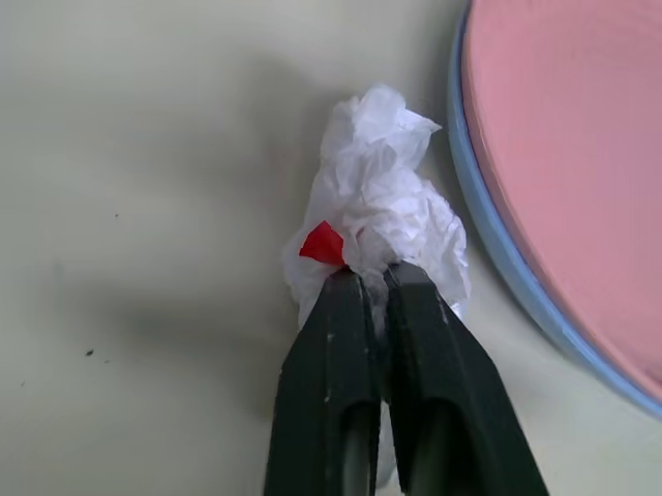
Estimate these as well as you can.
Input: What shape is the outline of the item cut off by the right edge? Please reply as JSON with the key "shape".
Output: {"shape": "round"}
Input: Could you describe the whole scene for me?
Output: A pale surface with a few dark specks fills most of the view. In the middle, black gripper fingers reach up from the bottom edge to a crumpled, thin white wrapper with a small red patch showing. At the right, a pink plate-like item sits on a light blue one, both cut off by the edge of the photo.
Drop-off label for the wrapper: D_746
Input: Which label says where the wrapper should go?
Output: The wrapper should go to D_746.
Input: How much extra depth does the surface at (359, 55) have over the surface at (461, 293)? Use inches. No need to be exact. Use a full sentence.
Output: The depth of the surface at (359, 55) minus the depth of the surface at (461, 293) comes out to 2 in.
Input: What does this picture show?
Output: A dark two-fingered gripper is at a crumpled white wrapper on a pale surface, next to a pink and blue dish-like item.
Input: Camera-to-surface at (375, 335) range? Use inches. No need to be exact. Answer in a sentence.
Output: The distance between the lens and the surface at (375, 335) is 3 in.
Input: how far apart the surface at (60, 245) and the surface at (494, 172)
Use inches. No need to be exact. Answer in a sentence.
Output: The segment joining the surface at (60, 245) and the surface at (494, 172) has a length of 5 in.
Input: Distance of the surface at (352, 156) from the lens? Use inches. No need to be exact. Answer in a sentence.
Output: The z-distance from the camera to the surface at (352, 156) is 4 in.
